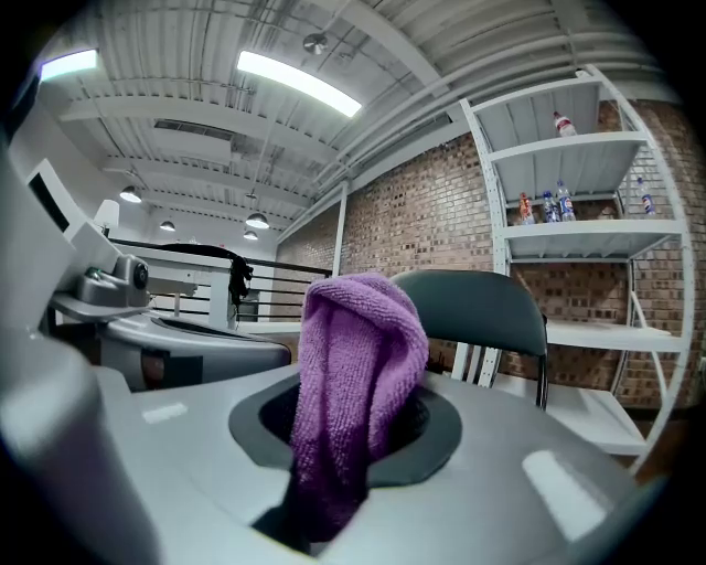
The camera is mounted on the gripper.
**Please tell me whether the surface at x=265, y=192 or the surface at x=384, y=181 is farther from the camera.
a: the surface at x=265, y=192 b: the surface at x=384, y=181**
a

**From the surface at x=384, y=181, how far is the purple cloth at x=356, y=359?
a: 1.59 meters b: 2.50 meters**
b

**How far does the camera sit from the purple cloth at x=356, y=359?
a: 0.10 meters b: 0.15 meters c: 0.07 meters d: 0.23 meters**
c

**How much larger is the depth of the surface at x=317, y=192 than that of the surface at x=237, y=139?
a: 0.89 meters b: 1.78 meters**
b

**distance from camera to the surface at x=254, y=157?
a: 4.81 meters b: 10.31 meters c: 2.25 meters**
c

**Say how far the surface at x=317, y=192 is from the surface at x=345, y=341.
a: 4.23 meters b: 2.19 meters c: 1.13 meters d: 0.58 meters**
a

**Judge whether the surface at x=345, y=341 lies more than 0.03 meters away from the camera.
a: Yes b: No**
a

